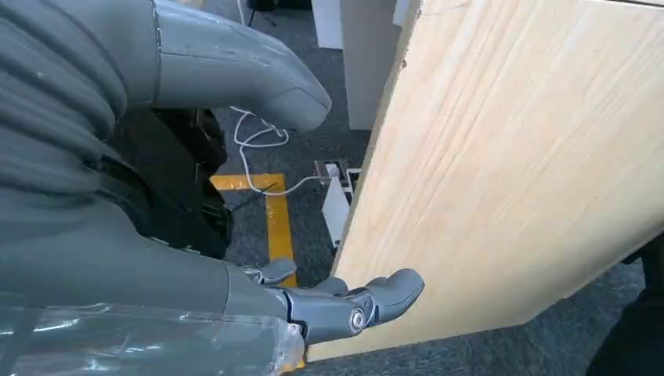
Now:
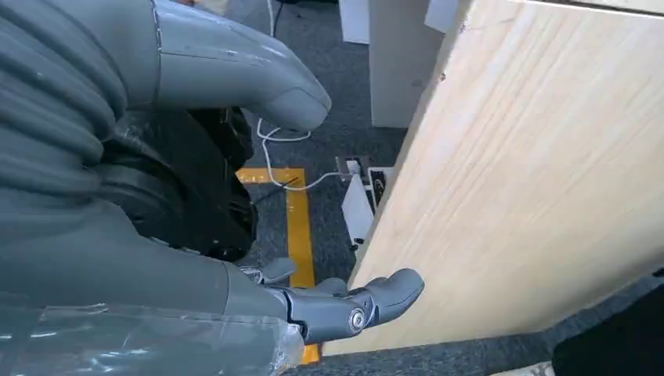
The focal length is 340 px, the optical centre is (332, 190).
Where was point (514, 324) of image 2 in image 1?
[496, 318]
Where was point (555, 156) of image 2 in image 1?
[521, 143]
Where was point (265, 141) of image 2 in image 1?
[243, 147]
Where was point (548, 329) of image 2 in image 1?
[530, 321]
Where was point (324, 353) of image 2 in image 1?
[309, 359]
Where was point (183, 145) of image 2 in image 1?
[148, 146]
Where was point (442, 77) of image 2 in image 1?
[403, 64]
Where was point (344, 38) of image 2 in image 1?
[319, 44]
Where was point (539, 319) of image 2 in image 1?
[521, 312]
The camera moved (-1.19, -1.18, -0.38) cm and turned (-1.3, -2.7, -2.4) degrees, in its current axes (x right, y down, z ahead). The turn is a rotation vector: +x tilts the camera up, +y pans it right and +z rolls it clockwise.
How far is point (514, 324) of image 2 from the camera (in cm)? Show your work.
In image 1: (496, 318)
Lens distortion: small
Without the rotation = (496, 318) rotated by (1.3, 2.7, 2.4) degrees = (509, 319)
Disparity in x = 509 - 514 = -5 px, too small to triangulate
Depth by eye ≈ 73.6 cm
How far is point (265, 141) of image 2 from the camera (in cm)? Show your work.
In image 1: (243, 147)
Lens distortion: small
Without the rotation = (243, 147) rotated by (1.3, 2.7, 2.4) degrees = (262, 136)
Disparity in y = 136 - 141 = -5 px, too small to triangulate
Depth by eye ≈ 108.9 cm
